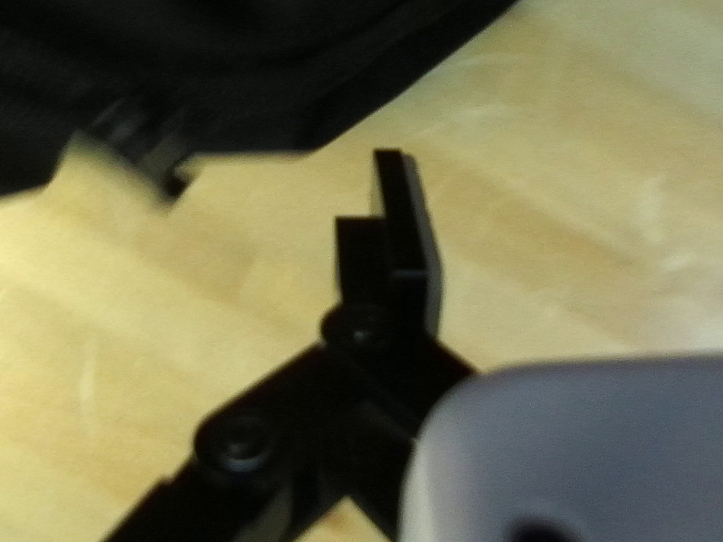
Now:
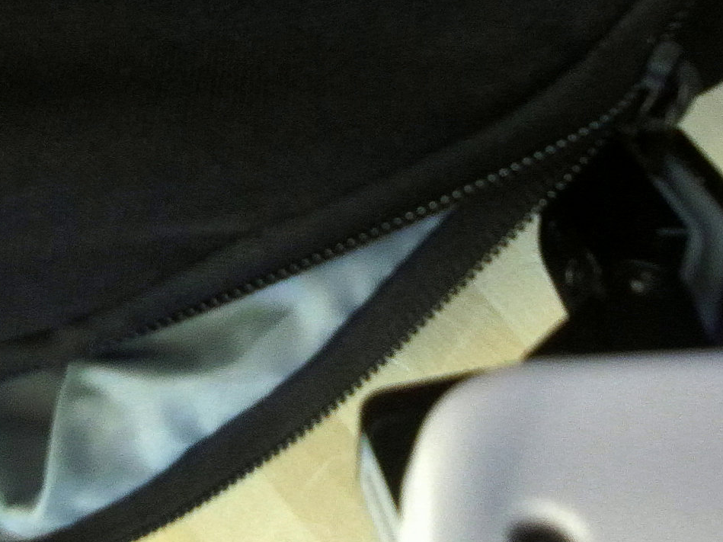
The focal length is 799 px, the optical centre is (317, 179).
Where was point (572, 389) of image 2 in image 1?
on the gripper
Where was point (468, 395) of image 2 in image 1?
on the gripper
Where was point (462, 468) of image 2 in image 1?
on the gripper
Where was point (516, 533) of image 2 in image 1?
on the gripper
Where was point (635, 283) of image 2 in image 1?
on the gripper
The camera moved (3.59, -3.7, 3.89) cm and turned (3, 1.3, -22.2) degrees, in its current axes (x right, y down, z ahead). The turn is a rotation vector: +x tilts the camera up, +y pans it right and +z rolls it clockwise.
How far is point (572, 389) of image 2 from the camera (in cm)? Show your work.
Match in image 1: it moves with the camera, so can't triangulate
Depth by eye: about 7.6 cm
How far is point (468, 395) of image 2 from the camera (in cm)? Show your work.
Match in image 1: it moves with the camera, so can't triangulate
Depth by eye: about 7.7 cm
